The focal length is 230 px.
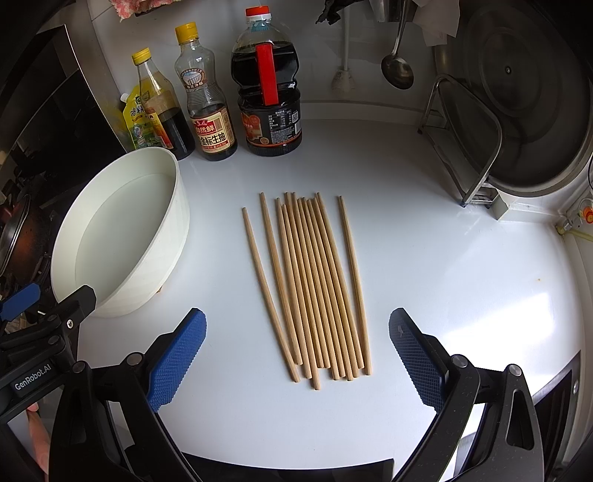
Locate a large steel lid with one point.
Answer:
[526,93]

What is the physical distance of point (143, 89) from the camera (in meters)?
0.241

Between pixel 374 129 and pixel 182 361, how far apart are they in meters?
0.490

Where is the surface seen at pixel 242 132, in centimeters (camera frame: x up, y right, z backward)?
(24.8, -11.6, -41.7)

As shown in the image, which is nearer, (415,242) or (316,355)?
(316,355)

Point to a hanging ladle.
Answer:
(397, 67)

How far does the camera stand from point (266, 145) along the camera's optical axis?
1.140ft

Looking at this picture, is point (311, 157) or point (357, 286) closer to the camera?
point (357, 286)

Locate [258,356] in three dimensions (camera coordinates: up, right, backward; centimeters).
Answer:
(-11.4, -4.3, -23.0)

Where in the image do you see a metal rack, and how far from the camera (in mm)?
(467, 148), 280 mm

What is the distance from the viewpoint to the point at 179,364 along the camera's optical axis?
0.255ft

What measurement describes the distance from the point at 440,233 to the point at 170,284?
1.286ft

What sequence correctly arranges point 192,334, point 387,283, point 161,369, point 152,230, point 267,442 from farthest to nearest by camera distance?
point 152,230 > point 387,283 > point 267,442 > point 192,334 > point 161,369

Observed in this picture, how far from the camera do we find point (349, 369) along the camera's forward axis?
0.216 metres

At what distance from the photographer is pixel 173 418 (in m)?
0.191

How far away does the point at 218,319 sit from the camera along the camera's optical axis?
0.823ft

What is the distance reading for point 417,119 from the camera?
1.322ft

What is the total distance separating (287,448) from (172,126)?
0.512 m

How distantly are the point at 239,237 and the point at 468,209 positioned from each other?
1.241 ft

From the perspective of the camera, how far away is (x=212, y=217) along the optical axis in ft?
1.046
